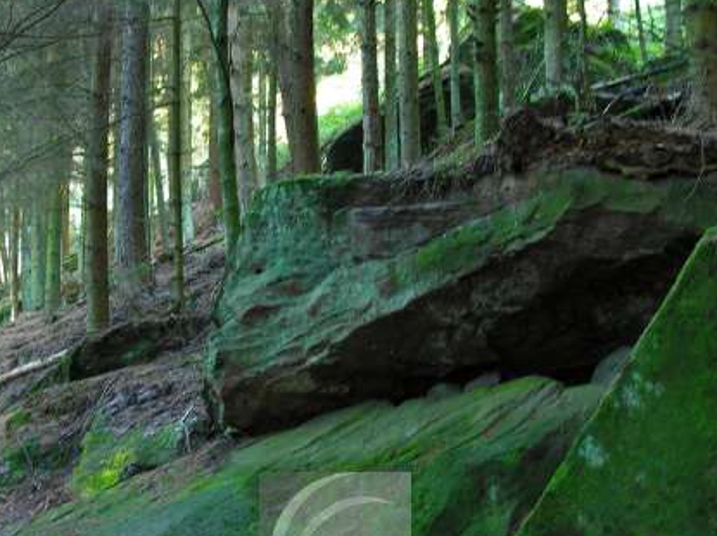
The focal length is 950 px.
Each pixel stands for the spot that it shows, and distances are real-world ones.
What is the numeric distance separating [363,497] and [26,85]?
369 inches

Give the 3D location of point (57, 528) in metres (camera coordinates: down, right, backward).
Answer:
(2.01, -2.33, -7.20)

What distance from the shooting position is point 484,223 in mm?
6778

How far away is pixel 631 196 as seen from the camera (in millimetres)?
6263

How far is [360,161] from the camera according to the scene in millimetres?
19634

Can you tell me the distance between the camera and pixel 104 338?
439 inches

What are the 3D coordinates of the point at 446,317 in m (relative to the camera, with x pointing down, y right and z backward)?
(0.36, 0.63, -6.81)

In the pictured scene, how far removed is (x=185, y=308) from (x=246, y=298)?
4.52 metres

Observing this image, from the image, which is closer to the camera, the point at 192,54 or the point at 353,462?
the point at 353,462

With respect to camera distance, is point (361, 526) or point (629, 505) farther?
point (361, 526)

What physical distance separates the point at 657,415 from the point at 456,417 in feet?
6.33

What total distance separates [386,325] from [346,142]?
13.1m

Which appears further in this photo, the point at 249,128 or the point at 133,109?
the point at 249,128

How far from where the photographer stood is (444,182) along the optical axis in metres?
7.25

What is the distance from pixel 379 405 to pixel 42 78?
8.61m

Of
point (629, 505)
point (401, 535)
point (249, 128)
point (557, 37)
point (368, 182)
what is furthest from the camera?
point (249, 128)

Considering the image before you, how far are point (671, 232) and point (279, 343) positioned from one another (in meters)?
3.06

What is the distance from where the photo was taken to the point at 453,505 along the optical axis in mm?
5442

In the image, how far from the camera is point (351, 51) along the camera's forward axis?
920 inches

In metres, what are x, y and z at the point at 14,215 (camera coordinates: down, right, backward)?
(-1.30, -8.49, -23.27)

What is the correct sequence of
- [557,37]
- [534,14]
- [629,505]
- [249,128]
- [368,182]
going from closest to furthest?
[629,505] < [368,182] < [557,37] < [249,128] < [534,14]

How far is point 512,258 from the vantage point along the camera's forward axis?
6549 mm

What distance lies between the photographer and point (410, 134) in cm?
1173
